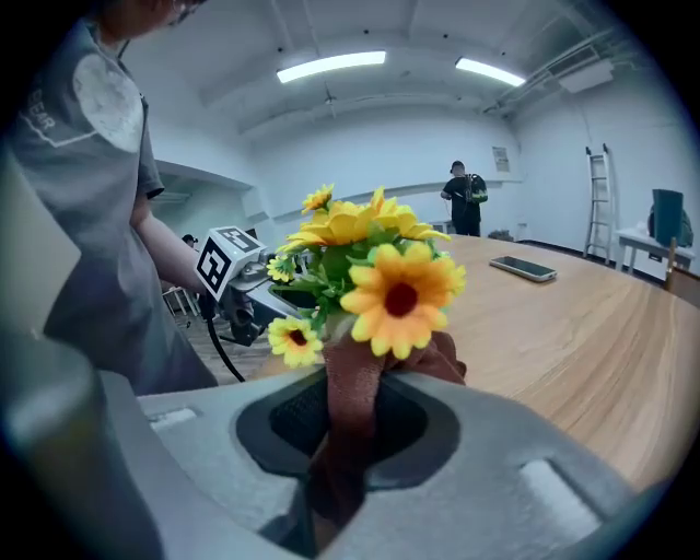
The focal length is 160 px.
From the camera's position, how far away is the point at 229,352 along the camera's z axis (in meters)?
1.67

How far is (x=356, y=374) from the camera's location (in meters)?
0.09

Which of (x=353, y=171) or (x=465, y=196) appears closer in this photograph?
(x=465, y=196)

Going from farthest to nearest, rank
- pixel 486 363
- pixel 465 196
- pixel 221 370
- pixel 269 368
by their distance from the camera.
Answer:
pixel 465 196, pixel 221 370, pixel 269 368, pixel 486 363

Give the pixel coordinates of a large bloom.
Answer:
(399, 296)

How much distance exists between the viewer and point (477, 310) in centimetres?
22.6

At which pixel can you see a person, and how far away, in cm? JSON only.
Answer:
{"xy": [464, 196], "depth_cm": 200.1}

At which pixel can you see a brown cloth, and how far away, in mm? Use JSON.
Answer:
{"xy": [357, 394], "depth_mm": 90}

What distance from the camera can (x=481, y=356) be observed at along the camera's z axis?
0.15 m

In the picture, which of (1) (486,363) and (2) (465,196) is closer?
(1) (486,363)

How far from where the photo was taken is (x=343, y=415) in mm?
90

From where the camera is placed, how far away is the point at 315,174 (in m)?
2.65

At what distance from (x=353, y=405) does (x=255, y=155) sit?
3.95 m

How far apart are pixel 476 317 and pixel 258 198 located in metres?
3.46

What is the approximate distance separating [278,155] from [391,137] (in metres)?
2.10

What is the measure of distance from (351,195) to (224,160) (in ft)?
7.06

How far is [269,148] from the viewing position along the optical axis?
96.43 inches

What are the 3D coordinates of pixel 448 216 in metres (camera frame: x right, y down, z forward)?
(1.897, -1.278, 2.859)

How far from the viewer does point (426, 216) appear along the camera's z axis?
2877 mm

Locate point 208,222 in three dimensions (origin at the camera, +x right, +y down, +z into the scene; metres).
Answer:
(-3.135, -1.271, 2.809)
